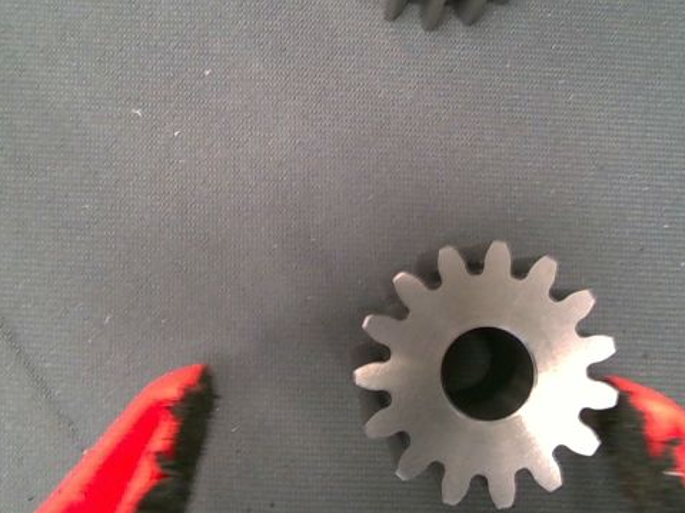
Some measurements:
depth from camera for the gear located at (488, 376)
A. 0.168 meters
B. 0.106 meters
B
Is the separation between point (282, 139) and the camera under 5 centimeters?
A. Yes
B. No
B
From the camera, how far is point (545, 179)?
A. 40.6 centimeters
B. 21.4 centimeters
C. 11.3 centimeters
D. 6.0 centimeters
C
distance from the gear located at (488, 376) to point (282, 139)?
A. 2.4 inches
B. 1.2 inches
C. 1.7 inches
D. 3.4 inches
A
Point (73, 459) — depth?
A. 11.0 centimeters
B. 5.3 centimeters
A
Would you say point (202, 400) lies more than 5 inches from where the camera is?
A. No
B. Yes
A
